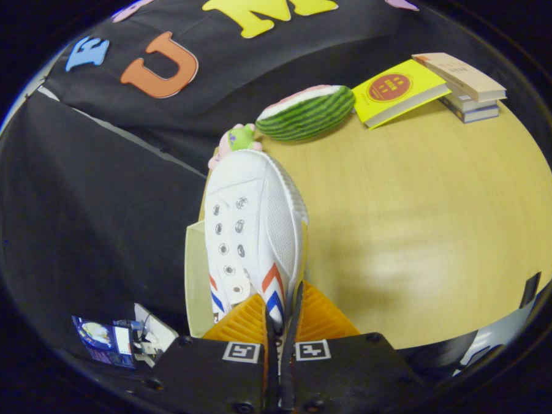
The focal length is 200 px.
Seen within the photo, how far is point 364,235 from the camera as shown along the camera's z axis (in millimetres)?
357

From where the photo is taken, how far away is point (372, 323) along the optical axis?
0.274 metres

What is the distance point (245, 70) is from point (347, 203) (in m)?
0.566

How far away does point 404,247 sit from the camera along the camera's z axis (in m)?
0.299

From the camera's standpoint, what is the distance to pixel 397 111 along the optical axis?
342 mm

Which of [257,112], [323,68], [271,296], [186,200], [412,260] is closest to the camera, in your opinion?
[271,296]

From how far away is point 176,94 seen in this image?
1.777 feet

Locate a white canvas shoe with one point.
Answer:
(253, 230)

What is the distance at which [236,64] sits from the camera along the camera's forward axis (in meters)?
0.457

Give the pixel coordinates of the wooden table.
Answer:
(419, 230)

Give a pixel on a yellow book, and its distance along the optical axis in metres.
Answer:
[397, 89], 0.318 metres

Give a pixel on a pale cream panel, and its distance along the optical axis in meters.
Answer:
(198,278), 0.371 meters

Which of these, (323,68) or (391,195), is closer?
(391,195)

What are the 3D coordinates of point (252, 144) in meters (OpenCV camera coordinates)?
(-0.072, -0.222, 0.578)

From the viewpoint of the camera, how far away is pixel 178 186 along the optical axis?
3.130 feet

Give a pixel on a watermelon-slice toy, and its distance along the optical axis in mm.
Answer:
(308, 111), 421 mm

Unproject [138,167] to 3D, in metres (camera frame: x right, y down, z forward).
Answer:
(-0.671, -0.221, 0.769)

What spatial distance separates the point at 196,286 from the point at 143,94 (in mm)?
786

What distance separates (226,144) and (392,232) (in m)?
0.513

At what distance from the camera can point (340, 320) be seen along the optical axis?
8.4 centimetres

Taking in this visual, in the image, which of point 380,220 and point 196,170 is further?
point 196,170

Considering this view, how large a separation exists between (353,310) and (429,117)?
0.536 meters
